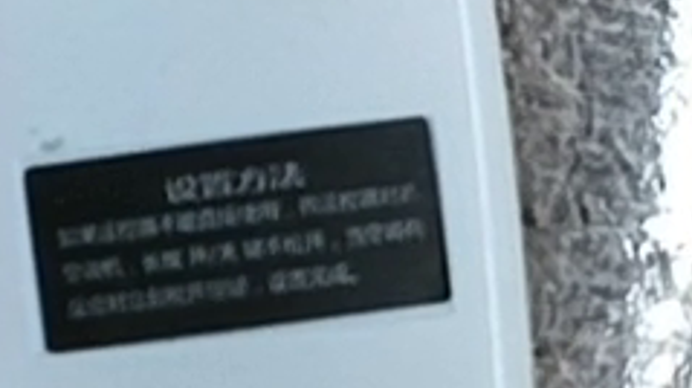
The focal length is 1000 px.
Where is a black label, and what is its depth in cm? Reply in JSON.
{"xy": [288, 227], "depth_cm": 8.8}
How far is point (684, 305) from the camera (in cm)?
10.6
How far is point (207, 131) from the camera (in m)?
0.088
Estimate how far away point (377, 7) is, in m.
0.088
